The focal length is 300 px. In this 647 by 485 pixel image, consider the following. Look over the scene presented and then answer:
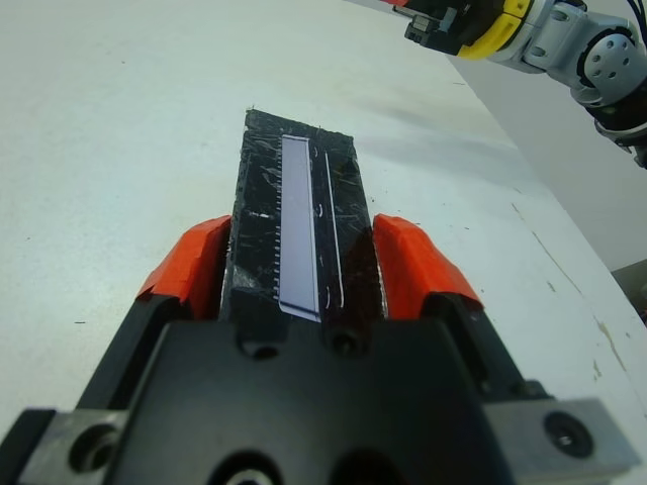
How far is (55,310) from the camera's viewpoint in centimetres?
11.6

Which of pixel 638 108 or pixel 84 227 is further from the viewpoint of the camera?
pixel 638 108

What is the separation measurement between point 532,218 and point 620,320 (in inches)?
3.40

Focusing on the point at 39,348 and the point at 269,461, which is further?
the point at 39,348

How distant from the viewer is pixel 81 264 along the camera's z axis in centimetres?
13.1

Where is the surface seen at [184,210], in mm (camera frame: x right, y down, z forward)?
(-64, -23, 162)

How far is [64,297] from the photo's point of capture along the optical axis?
12.0 centimetres

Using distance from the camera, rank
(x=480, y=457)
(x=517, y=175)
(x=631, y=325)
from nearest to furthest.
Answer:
(x=480, y=457)
(x=631, y=325)
(x=517, y=175)

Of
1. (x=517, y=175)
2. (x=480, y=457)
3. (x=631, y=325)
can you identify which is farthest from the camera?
(x=517, y=175)

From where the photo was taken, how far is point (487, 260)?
18.8cm

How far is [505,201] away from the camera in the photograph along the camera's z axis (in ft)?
0.781

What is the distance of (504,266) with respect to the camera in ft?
0.615

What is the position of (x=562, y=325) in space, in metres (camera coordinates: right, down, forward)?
(0.143, 0.040, 0.166)

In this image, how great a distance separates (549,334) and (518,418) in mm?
146

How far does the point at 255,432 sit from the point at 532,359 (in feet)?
0.523

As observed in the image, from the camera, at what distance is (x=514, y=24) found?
19.7cm

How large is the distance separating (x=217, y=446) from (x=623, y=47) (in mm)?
350

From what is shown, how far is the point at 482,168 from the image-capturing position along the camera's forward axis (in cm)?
26.7

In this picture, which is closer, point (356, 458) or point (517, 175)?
point (356, 458)

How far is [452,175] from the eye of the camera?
9.72 inches

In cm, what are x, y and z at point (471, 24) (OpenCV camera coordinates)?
(11.3, -15.5, 20.2)

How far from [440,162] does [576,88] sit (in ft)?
0.413

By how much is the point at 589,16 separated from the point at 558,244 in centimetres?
16.8
